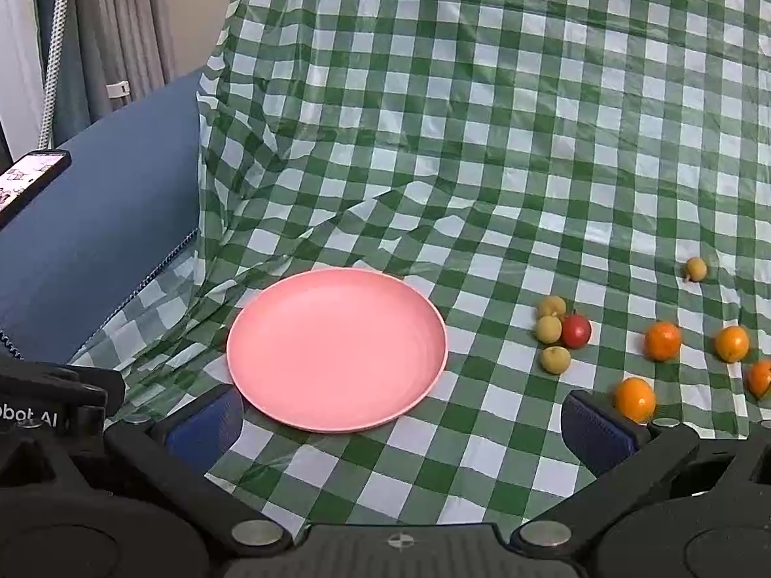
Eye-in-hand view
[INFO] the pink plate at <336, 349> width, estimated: 198 millimeters
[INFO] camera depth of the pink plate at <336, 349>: 450 millimeters
